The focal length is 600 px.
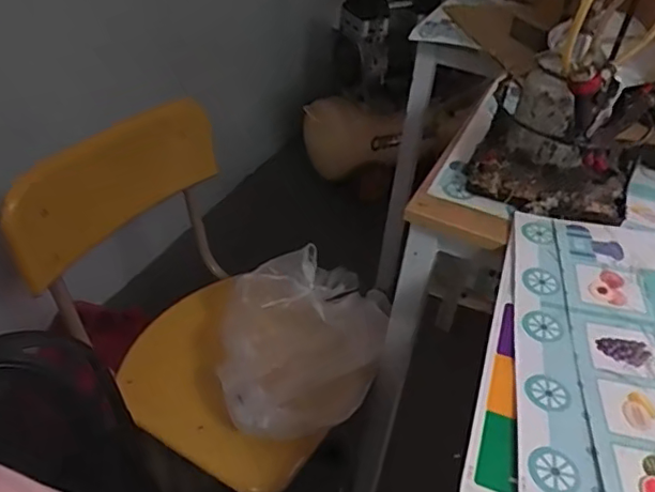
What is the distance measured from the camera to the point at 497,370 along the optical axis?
555mm

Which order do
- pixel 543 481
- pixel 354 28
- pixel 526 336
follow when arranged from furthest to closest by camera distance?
pixel 354 28 > pixel 526 336 > pixel 543 481

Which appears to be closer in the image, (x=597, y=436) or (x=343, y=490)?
(x=597, y=436)

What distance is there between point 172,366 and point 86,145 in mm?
351

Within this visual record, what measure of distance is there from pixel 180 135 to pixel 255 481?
547 millimetres

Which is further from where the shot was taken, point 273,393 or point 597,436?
point 273,393

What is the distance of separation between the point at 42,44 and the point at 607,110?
0.627m

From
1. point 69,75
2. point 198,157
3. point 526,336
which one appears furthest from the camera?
point 198,157

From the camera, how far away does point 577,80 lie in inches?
24.87

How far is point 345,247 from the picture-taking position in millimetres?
2172

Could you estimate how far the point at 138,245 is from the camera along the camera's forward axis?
1.542 metres

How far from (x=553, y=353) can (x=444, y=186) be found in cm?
27.7

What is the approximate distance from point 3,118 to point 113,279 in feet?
2.494

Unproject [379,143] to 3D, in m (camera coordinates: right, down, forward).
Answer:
(0.158, -0.311, 1.812)

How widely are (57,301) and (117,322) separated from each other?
508 millimetres

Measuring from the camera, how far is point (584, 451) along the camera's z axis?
1.599 ft

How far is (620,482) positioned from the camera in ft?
1.525

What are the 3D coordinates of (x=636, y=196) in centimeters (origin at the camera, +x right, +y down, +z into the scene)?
(40.1, -6.5, 77.4)

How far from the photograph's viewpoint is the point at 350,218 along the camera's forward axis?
6.909ft

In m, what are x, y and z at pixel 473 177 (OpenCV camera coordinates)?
(0.184, -0.087, 0.750)

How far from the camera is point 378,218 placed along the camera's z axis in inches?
83.11

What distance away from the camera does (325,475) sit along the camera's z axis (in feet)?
3.947

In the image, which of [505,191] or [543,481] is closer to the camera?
[543,481]
